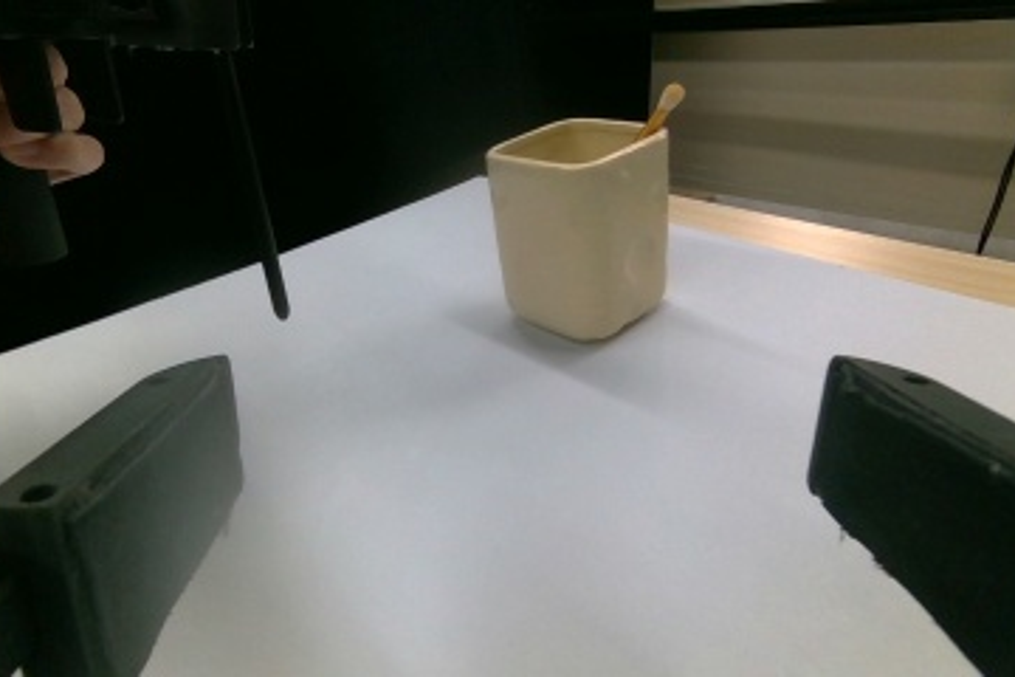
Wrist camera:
Okay, and how long is the cup (cm)? Format: JSON
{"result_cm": 14}
